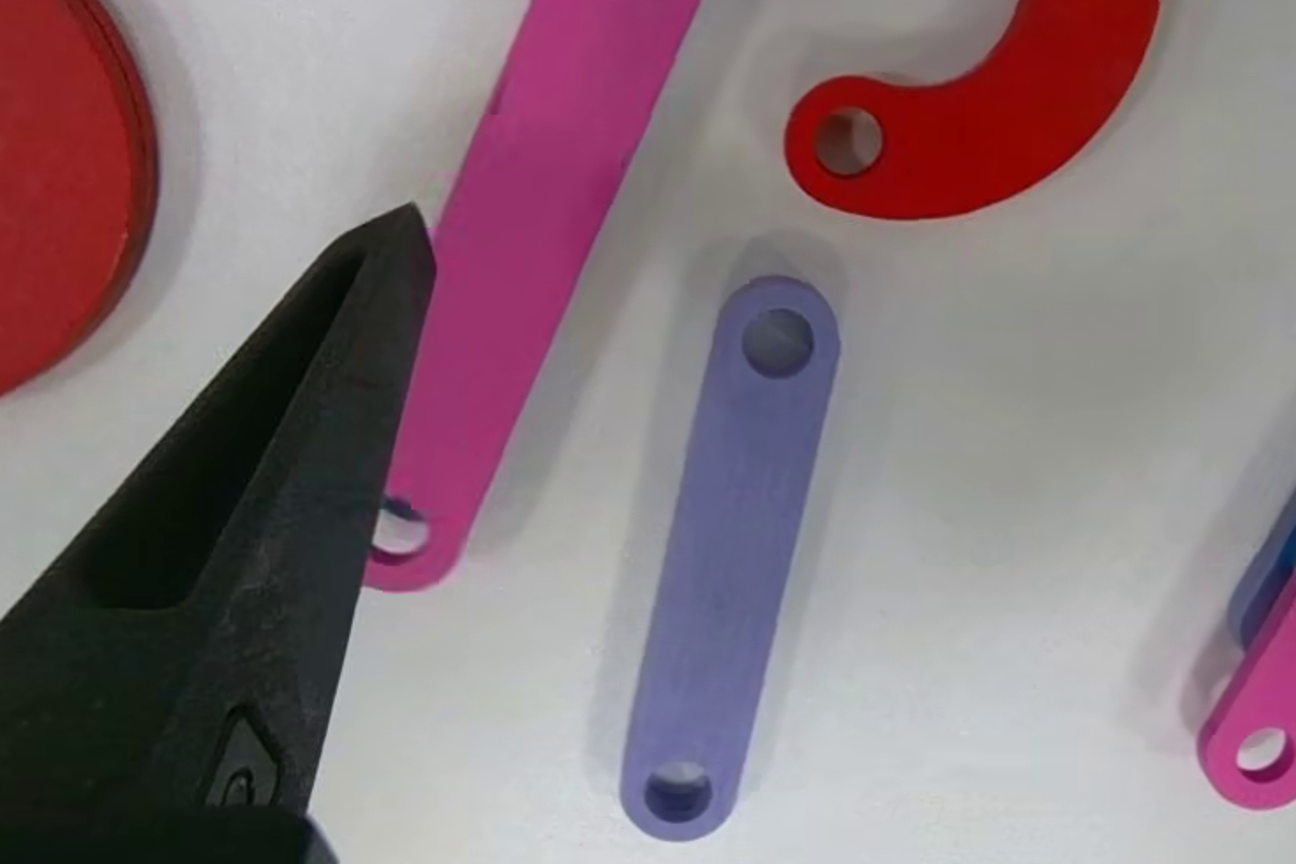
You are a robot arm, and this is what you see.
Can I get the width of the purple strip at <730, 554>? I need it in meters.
0.018m.
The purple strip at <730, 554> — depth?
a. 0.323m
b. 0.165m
b
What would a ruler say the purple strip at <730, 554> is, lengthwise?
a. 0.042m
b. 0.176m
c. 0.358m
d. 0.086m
d
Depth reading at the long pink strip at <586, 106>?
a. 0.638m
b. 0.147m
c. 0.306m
b
